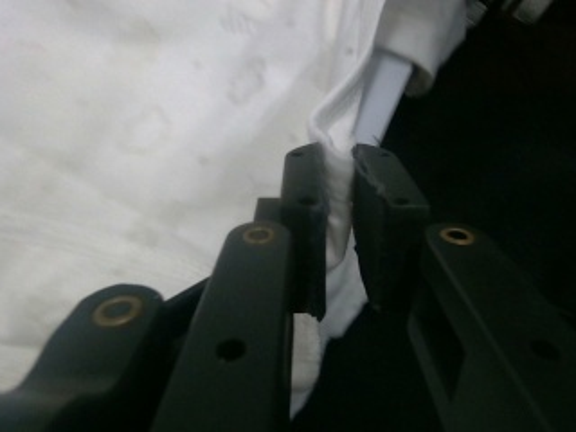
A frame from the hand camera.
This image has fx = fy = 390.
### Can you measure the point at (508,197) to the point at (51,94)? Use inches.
8.1 inches

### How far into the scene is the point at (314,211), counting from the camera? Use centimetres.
8.5 centimetres

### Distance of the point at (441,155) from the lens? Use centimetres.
19.8 centimetres

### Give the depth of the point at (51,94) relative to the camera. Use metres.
0.133 metres

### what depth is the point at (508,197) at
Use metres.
0.198 metres

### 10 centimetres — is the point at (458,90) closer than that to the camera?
nope

